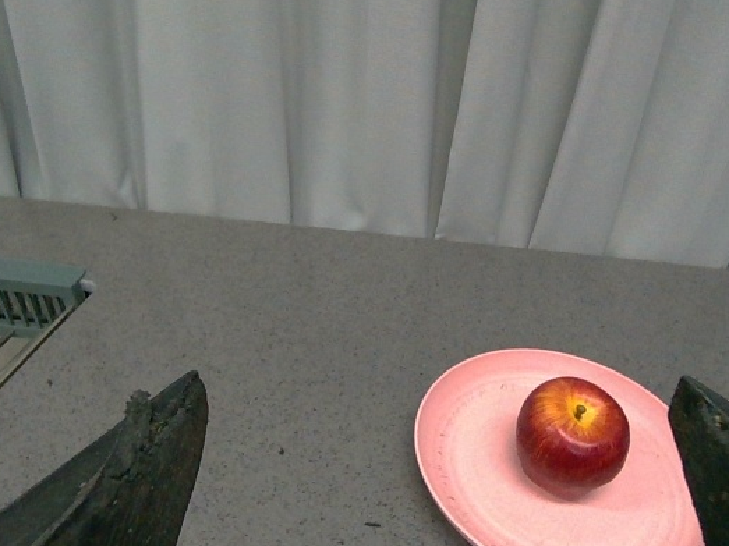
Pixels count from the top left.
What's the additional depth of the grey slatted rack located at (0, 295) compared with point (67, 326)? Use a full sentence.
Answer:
The front-to-back separation from point (67, 326) back to the grey slatted rack located at (0, 295) is 8.6 cm.
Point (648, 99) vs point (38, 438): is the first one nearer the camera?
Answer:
No.
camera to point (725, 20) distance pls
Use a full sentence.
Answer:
The camera sees point (725, 20) at a depth of 57.7 cm.
